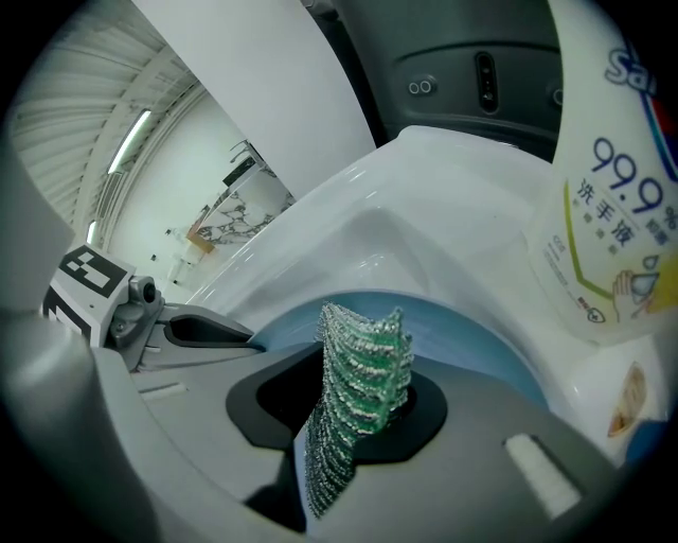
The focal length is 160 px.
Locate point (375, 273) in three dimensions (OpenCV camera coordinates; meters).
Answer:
(0.039, 0.008, 0.169)

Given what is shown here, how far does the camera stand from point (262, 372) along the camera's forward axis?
2.36 inches

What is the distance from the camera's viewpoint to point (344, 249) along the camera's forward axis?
0.165m

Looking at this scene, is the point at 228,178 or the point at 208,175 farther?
the point at 208,175

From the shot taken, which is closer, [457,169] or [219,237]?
[457,169]

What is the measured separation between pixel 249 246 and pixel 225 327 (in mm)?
100

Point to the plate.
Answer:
(466, 339)

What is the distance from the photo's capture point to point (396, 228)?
0.460 ft

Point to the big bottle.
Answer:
(609, 212)

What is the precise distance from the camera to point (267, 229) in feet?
0.601

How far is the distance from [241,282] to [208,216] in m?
0.611

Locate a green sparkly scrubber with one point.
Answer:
(360,392)

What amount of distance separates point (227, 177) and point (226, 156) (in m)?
2.569

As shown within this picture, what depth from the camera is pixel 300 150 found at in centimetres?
28.8

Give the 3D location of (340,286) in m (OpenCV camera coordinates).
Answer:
(0.001, 0.024, 0.176)

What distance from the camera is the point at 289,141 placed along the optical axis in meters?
0.269

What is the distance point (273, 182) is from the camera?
552 mm

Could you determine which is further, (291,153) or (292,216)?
(291,153)

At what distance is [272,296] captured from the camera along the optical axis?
0.172 m

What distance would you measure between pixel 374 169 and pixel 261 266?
16.7 cm
